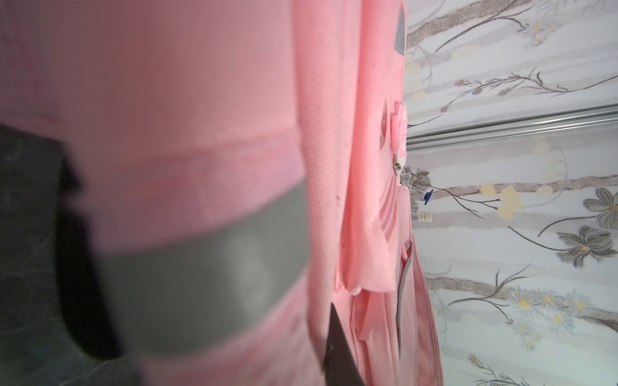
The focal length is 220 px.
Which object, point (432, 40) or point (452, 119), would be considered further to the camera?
point (452, 119)

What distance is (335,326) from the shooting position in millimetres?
73

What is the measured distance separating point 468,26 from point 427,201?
0.46 meters

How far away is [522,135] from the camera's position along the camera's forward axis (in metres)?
0.61

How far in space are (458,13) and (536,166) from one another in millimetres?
484

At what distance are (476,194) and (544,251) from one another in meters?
0.19

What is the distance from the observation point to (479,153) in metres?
0.66

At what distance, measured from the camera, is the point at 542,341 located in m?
0.52

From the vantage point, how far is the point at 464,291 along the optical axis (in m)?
0.61

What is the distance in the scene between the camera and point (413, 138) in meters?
0.74

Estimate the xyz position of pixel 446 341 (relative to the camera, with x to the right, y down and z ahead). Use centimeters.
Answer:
(37.9, 40.3, 61.6)

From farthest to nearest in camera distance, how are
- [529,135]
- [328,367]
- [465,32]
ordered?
1. [529,135]
2. [465,32]
3. [328,367]

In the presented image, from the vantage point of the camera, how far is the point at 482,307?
1.936 ft

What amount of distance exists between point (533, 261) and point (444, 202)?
0.24 metres

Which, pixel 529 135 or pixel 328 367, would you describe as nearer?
pixel 328 367

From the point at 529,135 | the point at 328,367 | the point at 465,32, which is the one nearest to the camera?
the point at 328,367

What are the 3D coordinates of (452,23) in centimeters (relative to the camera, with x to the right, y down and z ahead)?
(24.2, -27.4, 37.7)

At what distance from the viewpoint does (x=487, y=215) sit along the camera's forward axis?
622 millimetres

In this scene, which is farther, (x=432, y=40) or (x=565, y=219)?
(x=565, y=219)

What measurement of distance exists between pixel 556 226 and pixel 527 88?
336 millimetres

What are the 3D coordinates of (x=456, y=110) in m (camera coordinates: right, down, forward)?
(0.394, -0.208, 0.596)

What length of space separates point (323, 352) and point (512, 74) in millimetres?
659

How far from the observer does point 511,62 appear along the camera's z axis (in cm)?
44.3
